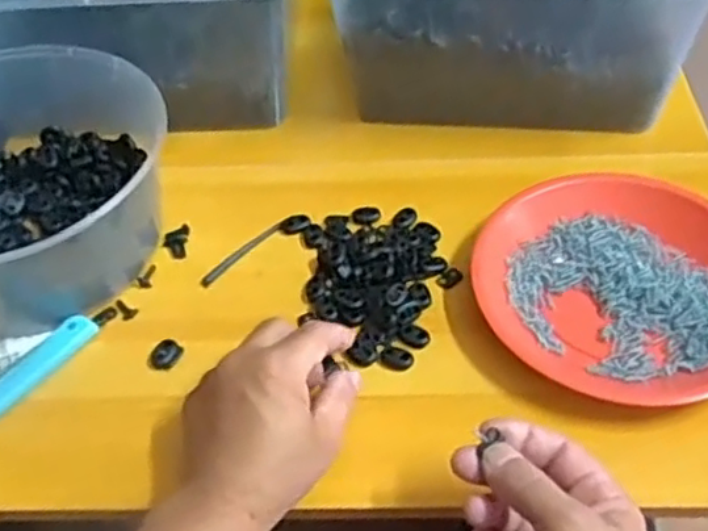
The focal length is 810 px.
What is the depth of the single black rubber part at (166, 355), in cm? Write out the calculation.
Edges: (176, 341), (154, 370)
True size ≈ 2.4 cm
Size in pixels = √((176 - 154)² + (370 - 341)²) = 36 px
Depth = focal length · true size / size in pixels = 810 · 2.4 / 36 = 54.0 cm
